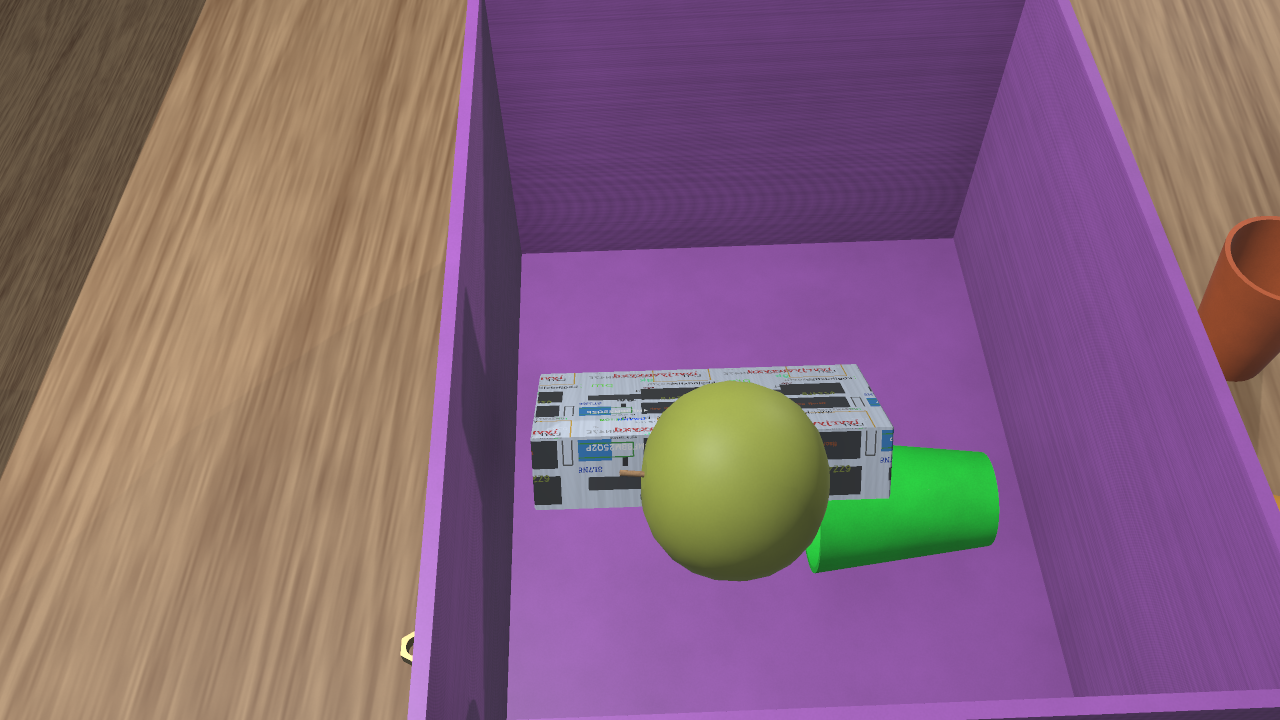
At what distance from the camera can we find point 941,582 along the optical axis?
0.62 meters

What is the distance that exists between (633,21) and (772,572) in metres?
0.31

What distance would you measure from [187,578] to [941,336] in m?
0.47

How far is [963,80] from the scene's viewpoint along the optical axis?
0.66 meters

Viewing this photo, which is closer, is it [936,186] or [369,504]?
[369,504]

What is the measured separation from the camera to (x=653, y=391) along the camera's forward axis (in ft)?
1.89

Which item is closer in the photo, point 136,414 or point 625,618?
point 625,618

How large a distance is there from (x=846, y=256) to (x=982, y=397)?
13.3 cm

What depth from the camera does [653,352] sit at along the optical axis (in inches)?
28.27

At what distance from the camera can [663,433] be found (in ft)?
1.55

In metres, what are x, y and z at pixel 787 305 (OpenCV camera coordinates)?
(0.095, -0.035, 0.739)

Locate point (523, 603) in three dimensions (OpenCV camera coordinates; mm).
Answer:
(-63, 131, 620)

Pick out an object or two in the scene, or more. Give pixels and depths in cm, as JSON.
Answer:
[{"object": "cup", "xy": [914, 513], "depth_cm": 58.3}]

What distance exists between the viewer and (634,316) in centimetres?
73.5

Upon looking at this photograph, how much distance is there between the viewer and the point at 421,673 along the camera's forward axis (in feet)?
1.22

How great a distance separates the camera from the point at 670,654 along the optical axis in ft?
1.98

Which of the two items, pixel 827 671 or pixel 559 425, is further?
pixel 827 671

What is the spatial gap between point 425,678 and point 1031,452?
0.39 metres
